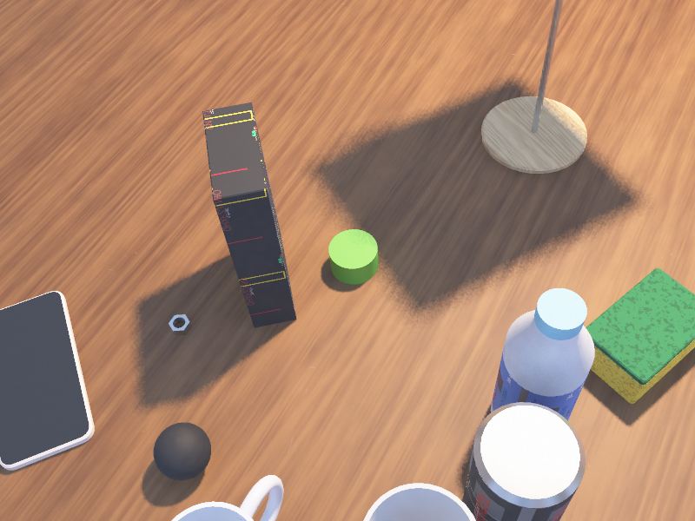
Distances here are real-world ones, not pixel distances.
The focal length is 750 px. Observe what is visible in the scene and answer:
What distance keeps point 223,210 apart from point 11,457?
0.266m

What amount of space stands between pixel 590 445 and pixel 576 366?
0.123 metres

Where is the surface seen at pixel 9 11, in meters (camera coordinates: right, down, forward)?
(-0.422, -0.311, 0.941)

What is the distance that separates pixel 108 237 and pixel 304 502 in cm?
32.4

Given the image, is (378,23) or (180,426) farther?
(378,23)

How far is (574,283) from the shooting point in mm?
658

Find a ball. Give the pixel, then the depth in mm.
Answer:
(182, 451), 547 mm

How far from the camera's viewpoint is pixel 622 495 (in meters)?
0.550

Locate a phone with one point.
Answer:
(40,383)

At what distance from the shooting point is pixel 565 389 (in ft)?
1.611

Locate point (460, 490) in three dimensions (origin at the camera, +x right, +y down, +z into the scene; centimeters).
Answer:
(8.4, 17.1, 55.9)

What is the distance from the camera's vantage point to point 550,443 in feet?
1.476

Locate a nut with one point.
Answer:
[178,320]

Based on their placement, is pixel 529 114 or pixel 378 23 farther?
pixel 378 23

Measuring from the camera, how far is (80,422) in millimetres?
601

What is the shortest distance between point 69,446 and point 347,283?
0.264 m

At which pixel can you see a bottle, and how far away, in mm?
(546, 354), 476 mm

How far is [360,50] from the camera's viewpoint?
856 millimetres

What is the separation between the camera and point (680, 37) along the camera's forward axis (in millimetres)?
834

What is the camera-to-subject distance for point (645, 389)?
58.1 cm

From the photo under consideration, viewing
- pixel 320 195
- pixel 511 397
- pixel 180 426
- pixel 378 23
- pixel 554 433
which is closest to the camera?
pixel 554 433
